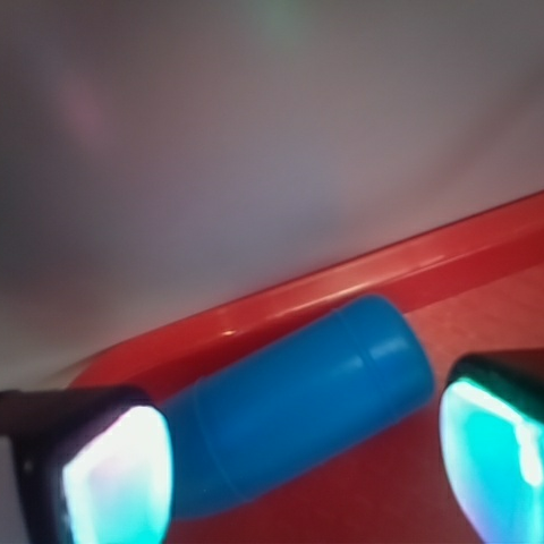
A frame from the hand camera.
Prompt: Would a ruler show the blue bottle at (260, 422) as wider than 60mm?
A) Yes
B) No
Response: B)

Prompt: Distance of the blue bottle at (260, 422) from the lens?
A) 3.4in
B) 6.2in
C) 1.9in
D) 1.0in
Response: A)

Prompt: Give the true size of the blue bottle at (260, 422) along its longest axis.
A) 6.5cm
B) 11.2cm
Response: A)

